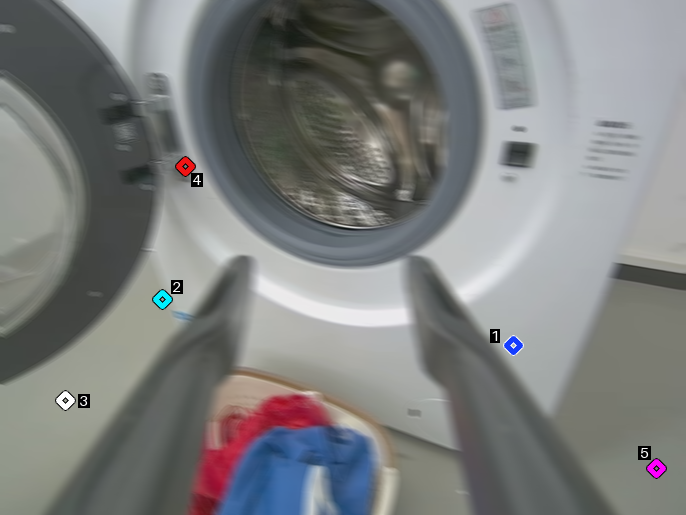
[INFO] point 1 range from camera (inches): 17
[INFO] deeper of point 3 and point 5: point 3
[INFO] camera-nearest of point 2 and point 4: point 4
